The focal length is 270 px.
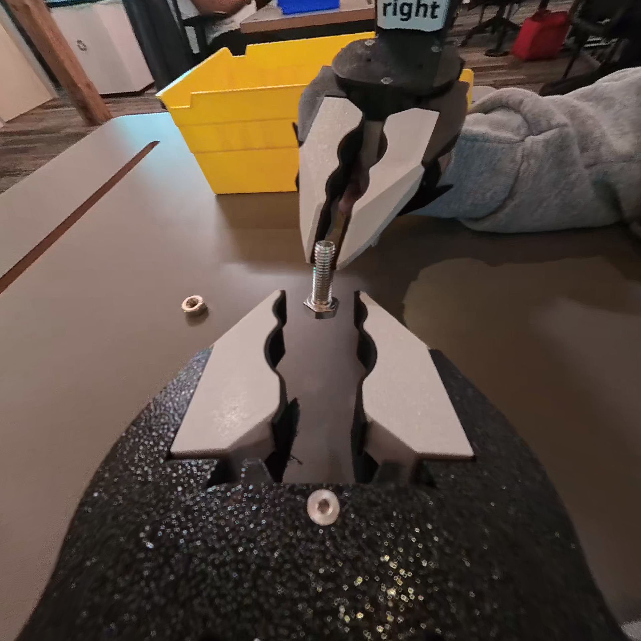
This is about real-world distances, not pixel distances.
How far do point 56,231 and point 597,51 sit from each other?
420.4cm

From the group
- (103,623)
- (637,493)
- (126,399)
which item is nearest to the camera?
(103,623)

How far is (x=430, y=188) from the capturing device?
0.530 ft

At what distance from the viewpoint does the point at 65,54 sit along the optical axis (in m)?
2.314

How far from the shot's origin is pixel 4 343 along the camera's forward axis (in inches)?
8.67

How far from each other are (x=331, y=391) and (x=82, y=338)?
0.205 meters

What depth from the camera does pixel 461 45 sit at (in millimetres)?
3204

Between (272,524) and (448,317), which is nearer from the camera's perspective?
(272,524)

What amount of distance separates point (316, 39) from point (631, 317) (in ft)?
1.490

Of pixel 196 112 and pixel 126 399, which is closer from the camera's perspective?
pixel 126 399

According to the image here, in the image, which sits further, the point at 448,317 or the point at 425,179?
the point at 448,317

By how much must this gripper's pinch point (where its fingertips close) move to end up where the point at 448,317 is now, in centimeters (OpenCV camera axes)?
(9.4, 1.3, 4.7)

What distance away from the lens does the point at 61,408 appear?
0.181 m

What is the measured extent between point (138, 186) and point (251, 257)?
24.9cm

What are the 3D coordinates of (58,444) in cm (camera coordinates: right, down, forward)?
(-16.2, 7.7, 16.7)

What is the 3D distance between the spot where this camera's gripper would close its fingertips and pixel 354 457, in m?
0.093

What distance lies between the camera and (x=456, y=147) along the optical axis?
0.676ft

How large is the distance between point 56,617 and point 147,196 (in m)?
0.416

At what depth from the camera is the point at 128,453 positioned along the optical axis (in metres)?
0.062

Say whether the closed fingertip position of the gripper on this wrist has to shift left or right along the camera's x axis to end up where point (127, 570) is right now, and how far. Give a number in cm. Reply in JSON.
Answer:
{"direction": "left", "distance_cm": 3.1}

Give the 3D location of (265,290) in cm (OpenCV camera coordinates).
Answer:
(-4.8, -2.6, 23.2)

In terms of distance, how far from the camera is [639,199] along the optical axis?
21.2 cm

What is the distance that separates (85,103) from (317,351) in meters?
3.822

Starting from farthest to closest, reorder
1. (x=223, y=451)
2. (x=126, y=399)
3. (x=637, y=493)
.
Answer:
1. (x=126, y=399)
2. (x=637, y=493)
3. (x=223, y=451)

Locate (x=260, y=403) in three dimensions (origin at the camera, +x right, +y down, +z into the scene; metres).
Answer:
(-0.017, 0.023, 0.074)

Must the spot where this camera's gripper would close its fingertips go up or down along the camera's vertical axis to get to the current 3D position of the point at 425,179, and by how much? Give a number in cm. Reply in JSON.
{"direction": "up", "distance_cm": 6.4}

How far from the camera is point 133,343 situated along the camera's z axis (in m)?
0.209
